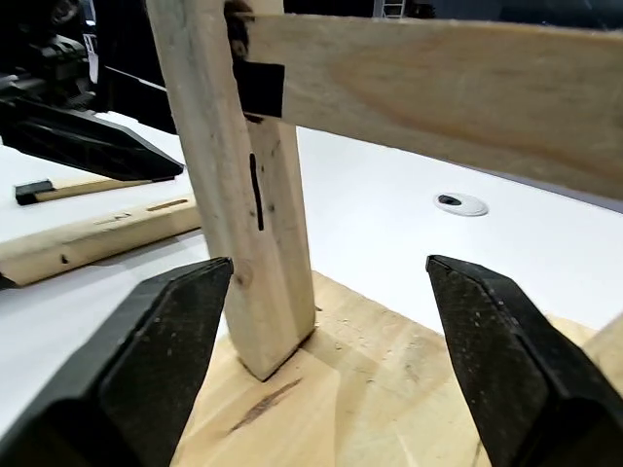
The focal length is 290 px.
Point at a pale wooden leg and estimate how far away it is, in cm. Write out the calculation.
Position in the image: (247, 189)
Edge pixels: (195, 192), (298, 165)
Size in pixels = √((298 - 195)² + (192 - 165)²) = 106 px
Actual size ≈ 4.2 cm
Distance from the camera = focal length · actual size / size in pixels = 290 · 4.2 / 106 = 11.5 cm
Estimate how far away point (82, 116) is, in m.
0.146
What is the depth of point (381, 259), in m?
0.241
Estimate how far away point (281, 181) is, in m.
0.118
